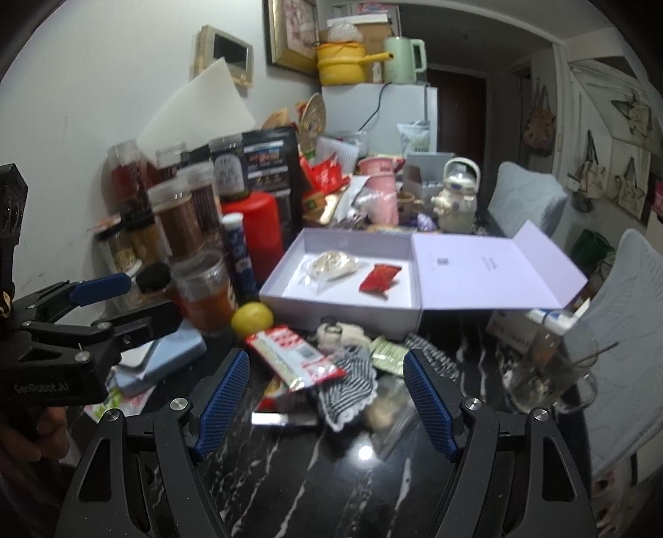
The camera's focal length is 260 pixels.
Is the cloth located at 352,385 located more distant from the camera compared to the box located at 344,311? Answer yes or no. no
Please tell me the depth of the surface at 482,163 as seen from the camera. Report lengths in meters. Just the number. 3.047
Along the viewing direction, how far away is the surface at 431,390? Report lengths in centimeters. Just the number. 8.4
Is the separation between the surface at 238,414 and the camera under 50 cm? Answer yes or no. yes
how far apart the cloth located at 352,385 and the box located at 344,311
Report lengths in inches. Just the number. 4.5
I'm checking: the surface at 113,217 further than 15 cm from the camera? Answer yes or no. yes
